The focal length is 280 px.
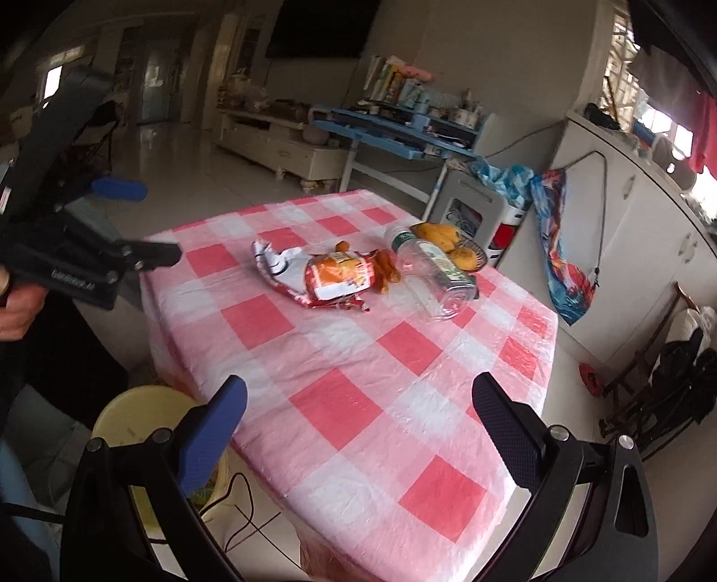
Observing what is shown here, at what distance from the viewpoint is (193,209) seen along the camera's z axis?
1.24 meters

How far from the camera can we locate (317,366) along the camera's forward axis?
239mm

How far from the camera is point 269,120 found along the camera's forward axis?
5.337 ft

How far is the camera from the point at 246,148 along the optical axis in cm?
187.9

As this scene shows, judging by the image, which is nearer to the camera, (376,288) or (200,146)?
(376,288)

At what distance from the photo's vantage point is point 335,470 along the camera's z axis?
0.17 metres

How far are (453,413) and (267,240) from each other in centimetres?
31.9

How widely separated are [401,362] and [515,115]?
148.4 centimetres

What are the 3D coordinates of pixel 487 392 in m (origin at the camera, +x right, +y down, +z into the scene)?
(0.050, 0.036, 0.096)

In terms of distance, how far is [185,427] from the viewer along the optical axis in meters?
0.07

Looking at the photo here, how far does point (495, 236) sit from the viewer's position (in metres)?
1.12

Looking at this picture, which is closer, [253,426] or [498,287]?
[253,426]

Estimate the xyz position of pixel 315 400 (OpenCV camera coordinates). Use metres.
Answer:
(-0.035, 0.080, 0.213)

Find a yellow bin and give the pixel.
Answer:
(134, 421)

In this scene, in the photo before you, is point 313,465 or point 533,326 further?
point 533,326

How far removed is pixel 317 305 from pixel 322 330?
1.21 inches

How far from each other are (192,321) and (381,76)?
163.3 cm

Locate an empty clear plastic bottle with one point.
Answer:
[429, 278]

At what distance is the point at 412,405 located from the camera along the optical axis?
0.23m
